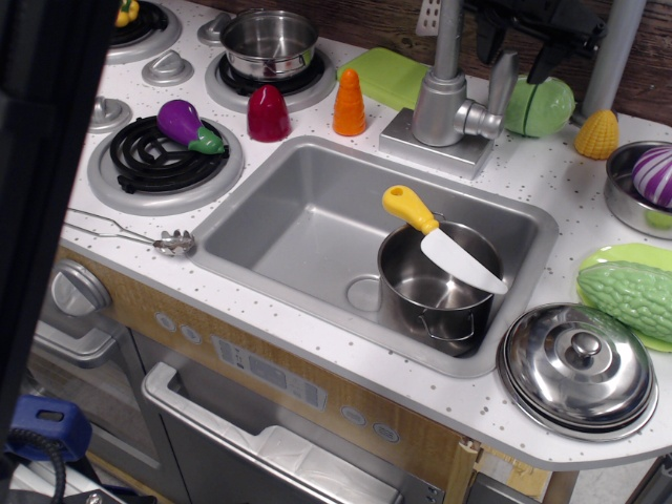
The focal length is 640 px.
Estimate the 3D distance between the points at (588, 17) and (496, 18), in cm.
6.5
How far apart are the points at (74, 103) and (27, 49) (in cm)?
1.8
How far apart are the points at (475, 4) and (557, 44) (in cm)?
6.8
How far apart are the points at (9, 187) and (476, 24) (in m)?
0.406
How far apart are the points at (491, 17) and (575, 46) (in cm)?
6.5
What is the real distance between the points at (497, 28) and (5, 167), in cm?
43.4
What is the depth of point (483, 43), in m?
0.500
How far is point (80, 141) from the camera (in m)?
0.170
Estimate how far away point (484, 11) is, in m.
0.473
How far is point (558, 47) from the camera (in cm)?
46.2
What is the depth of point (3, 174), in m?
0.157
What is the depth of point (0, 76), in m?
0.155
